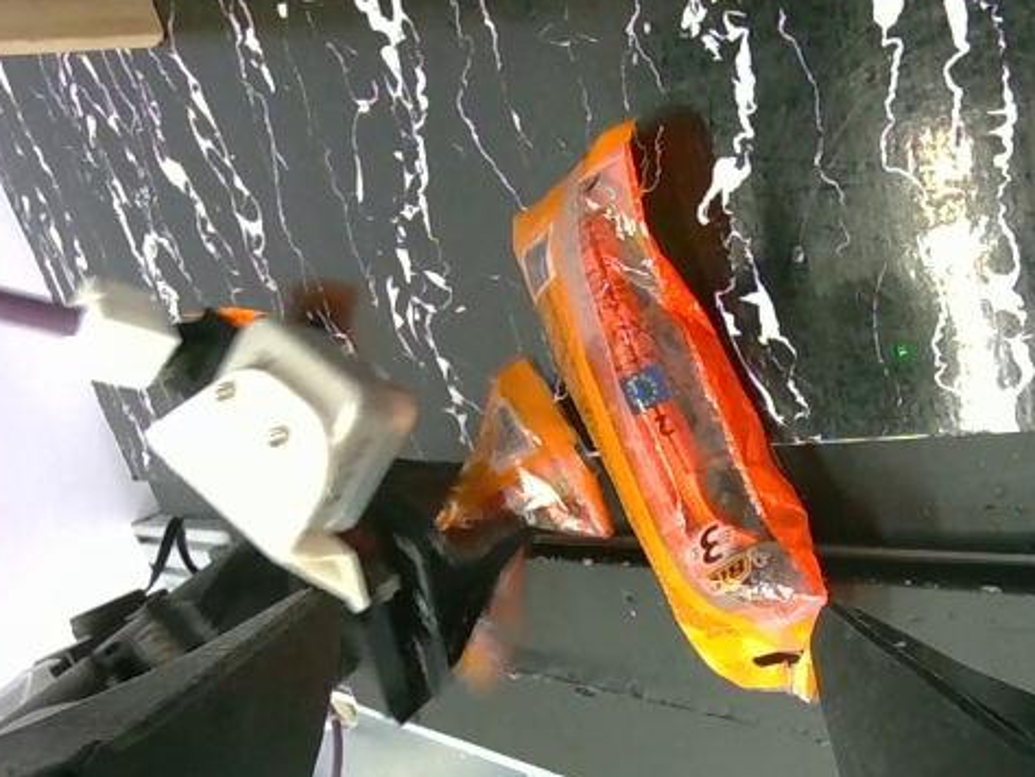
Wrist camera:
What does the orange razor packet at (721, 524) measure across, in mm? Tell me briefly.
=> The width across the orange razor packet at (721, 524) works out to 48 millimeters.
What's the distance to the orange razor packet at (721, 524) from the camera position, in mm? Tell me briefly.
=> The distance from the camera to the orange razor packet at (721, 524) is 253 millimeters.
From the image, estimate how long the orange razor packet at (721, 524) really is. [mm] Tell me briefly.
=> Measured end to end, the orange razor packet at (721, 524) is approximately 178 millimeters.
